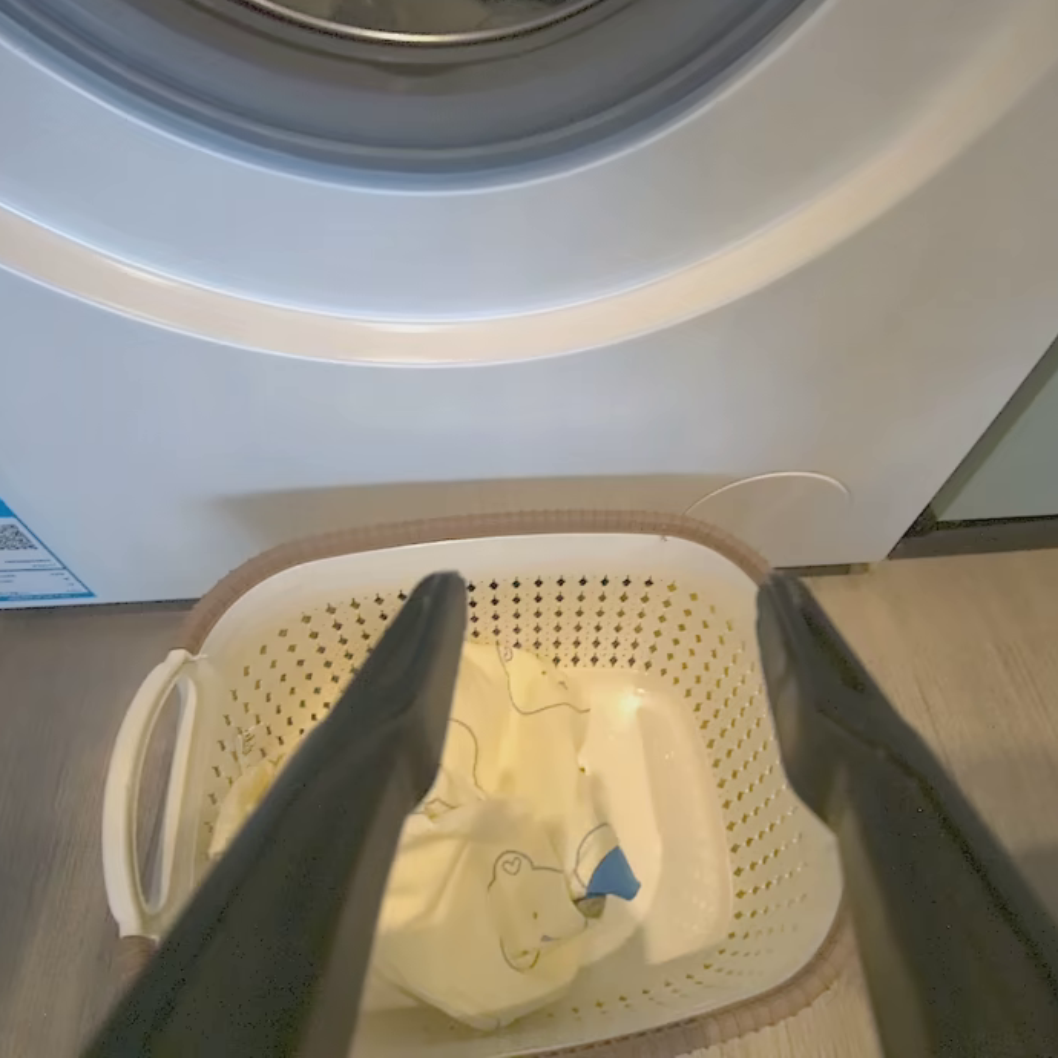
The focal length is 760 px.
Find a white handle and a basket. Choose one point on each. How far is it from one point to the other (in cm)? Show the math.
White handle: at (117, 868), depth ≈ 26.3 cm
Basket: at (614, 592), depth ≈ 41.6 cm
Difference in the image plane ≈ 19.4 cm
Depth difference = 41.6 − 26.3 = 15.3 cm
Total distance = √(difference in the image plane² + depth difference²) = √(19.4² + 15.3²) = 24.7 cm
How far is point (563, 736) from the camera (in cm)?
41.9
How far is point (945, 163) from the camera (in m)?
0.271
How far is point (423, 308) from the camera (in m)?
0.319
